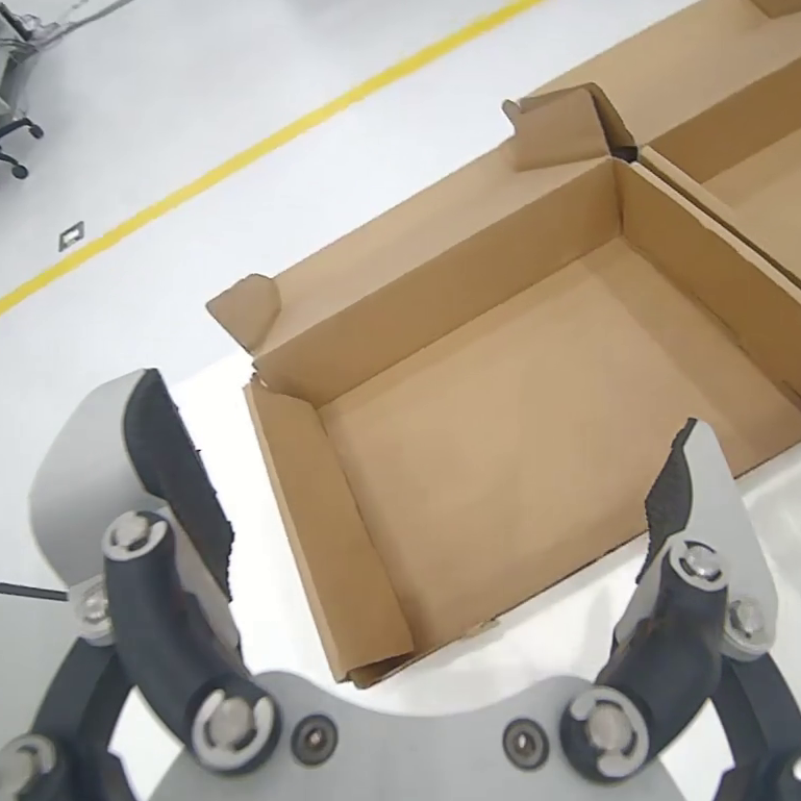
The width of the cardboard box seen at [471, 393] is 32.2 cm.
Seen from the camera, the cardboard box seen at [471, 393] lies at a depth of 37.8 cm.
